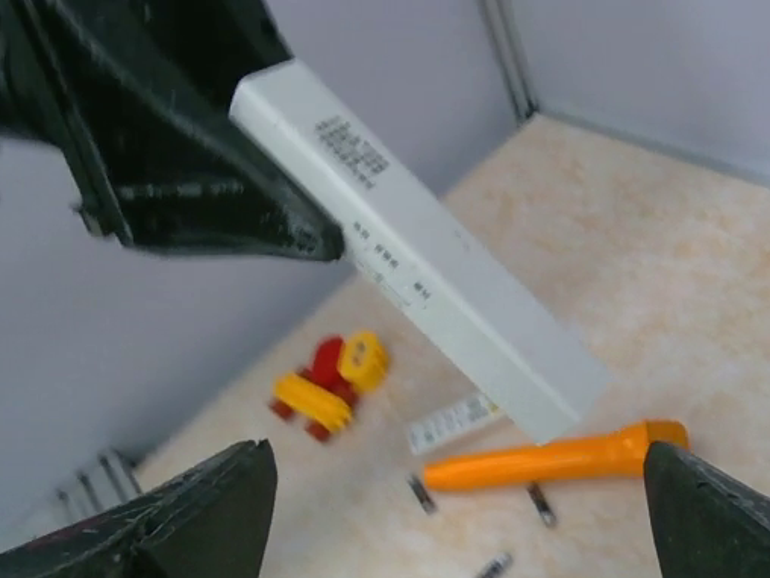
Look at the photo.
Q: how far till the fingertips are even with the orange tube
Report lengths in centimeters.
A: 21.0
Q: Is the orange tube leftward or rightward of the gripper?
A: right
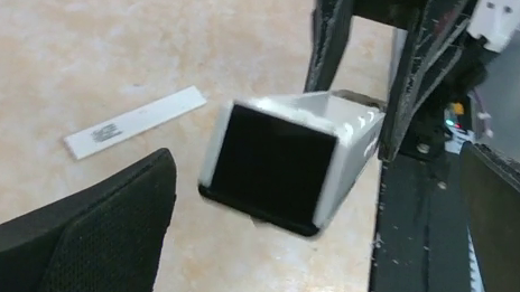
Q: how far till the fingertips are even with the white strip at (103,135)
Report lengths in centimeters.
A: 20.5
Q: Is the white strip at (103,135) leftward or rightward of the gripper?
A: left
